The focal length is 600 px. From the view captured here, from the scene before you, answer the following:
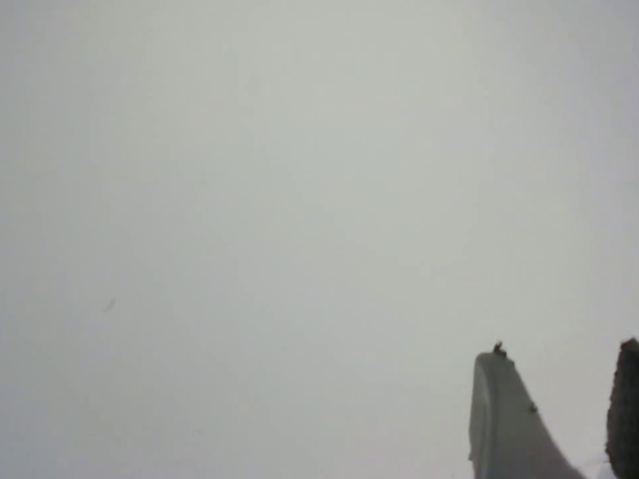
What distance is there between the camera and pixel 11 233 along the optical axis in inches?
28.57

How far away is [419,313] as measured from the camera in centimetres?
72.6

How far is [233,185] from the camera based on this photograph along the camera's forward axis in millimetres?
729

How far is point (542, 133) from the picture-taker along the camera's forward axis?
73.0 centimetres

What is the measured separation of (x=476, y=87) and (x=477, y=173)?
0.104m

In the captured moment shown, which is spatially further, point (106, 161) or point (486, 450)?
point (106, 161)

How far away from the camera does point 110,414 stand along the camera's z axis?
72.2cm

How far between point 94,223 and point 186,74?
210 mm

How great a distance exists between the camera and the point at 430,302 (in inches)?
28.58

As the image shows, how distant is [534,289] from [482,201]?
0.122 meters

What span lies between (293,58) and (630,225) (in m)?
0.451

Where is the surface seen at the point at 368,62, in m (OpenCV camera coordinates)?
(0.059, -0.213, 0.731)

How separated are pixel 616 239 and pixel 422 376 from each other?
0.285 meters

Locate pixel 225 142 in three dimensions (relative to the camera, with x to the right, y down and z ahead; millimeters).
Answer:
(-113, -116, 729)

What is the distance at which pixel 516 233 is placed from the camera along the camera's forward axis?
0.727 meters

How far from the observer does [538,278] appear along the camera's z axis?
2.380ft

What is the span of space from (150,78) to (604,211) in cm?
56.8

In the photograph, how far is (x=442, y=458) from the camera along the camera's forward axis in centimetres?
72.0

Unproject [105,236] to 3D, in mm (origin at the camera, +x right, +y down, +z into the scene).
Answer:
(-256, -3, 727)

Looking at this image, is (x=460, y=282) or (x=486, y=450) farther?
(x=460, y=282)
